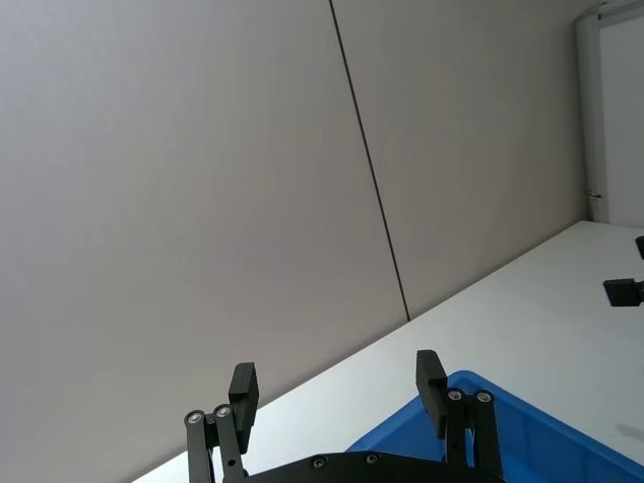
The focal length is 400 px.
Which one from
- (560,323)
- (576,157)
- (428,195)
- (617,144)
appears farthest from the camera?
(576,157)

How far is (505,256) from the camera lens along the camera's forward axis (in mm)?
686

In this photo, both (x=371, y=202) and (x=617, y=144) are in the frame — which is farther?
(x=617, y=144)

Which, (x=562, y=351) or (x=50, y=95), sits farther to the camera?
(x=562, y=351)

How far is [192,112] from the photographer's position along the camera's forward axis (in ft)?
1.41

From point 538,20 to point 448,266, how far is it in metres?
0.41

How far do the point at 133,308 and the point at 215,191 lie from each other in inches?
6.21

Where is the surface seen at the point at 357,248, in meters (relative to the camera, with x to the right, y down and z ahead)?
(0.048, 0.009, 0.552)

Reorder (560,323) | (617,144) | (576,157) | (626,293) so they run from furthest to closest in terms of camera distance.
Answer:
(576,157), (617,144), (560,323), (626,293)

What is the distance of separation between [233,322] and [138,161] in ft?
0.70

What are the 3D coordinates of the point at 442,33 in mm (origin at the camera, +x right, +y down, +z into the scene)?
(167, -288, 547)

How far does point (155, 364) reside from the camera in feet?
1.51

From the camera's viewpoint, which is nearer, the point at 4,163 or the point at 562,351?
the point at 4,163

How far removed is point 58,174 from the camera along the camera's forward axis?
386mm

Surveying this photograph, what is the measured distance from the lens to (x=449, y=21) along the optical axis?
548mm

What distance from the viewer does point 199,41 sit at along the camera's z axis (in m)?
0.42

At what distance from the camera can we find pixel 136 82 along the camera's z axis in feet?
1.31

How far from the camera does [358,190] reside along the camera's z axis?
536 mm

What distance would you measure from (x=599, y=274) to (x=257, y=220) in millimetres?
501

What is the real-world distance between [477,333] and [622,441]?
203 millimetres

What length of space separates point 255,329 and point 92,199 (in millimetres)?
237

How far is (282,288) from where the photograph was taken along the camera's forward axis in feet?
1.69

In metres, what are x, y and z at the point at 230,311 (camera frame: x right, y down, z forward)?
(-0.112, 0.084, 0.488)
